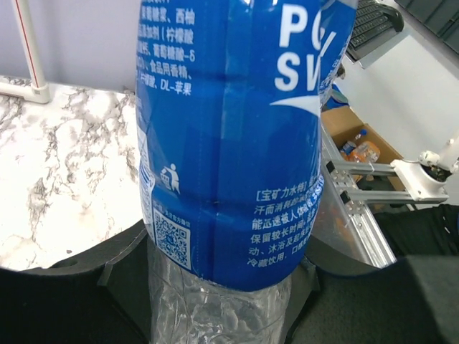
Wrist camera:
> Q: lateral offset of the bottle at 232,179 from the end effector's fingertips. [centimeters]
right 0.7
